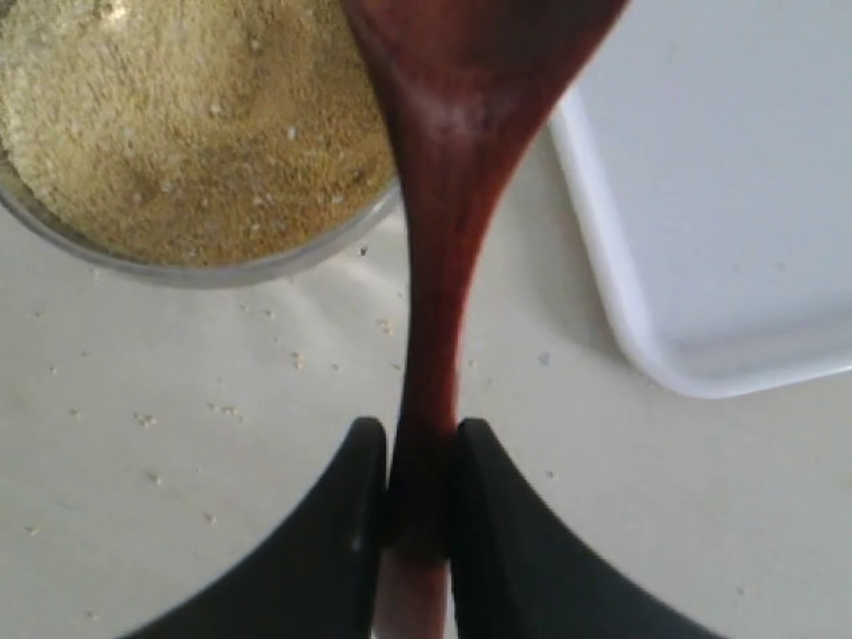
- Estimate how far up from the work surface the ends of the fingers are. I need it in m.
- The drop is 0.106 m.
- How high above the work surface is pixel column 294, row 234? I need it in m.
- Its height is 0.032 m.
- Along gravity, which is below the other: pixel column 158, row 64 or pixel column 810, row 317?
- Pixel column 810, row 317 is lower.
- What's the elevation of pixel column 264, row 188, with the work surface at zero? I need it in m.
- Its height is 0.035 m.
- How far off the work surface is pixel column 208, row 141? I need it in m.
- It's 0.041 m up.
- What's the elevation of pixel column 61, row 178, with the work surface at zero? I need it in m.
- It's 0.050 m up.
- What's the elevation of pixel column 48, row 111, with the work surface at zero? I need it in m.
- Its height is 0.053 m.
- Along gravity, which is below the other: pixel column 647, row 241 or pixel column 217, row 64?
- It's pixel column 647, row 241.
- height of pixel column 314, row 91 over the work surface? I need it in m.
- Its height is 0.038 m.
